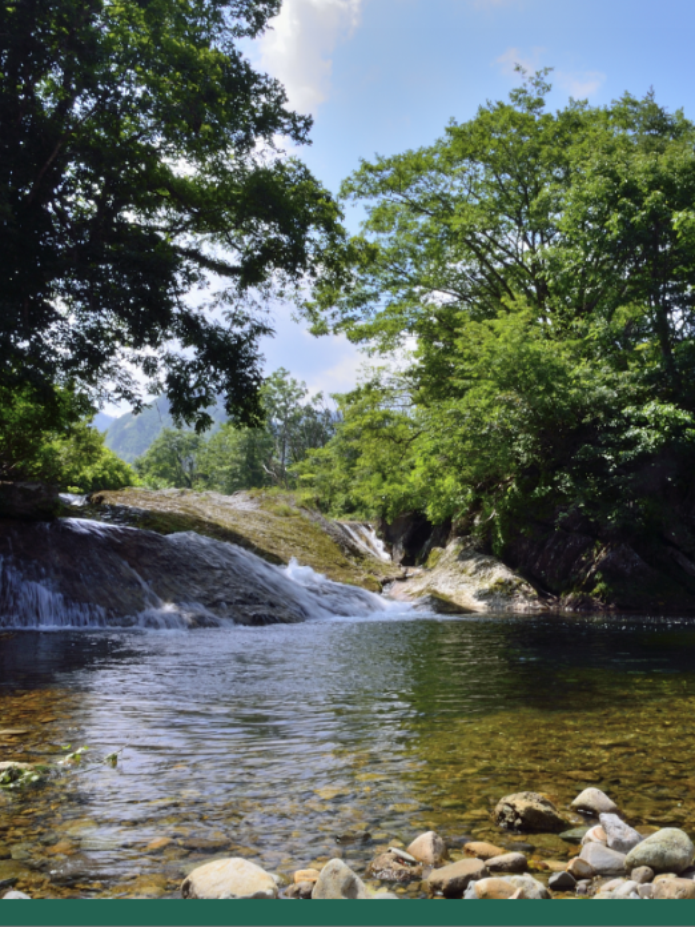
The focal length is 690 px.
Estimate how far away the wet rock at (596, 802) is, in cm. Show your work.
Opposite edges: (571, 802), (618, 810)
Actual size ≈ 24.9 cm
Size in pixels = sqrt((618 - 571)^2 + (810 - 802)^2) = 48 px
Depth = focal length * actual size / size in pixels = 690 * 24.9 / 48 = 357.9 cm
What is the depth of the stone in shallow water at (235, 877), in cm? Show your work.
Opposite edges: (183, 880), (278, 880)
Actual size ≈ 35.3 cm
Size in pixels = 278 - 183 = 95 px
Depth = focal length * actual size / size in pixels = 690 * 35.3 / 95 = 256.4 cm
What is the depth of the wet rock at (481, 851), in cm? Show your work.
Opposite edges: (465, 843), (504, 853)
Actual size ≈ 17.7 cm
Size in pixels = sqrt((504 - 465)^2 + (853 - 843)^2) = 40 px
Depth = focal length * actual size / size in pixels = 690 * 17.7 / 40 = 305.3 cm
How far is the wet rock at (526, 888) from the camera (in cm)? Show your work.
Opposite edges: (501, 877), (550, 896)
Actual size ≈ 19.7 cm
Size in pixels = sqrt((550 - 501)^2 + (896 - 877)^2) = 53 px
Depth = focal length * actual size / size in pixels = 690 * 19.7 / 53 = 256.5 cm
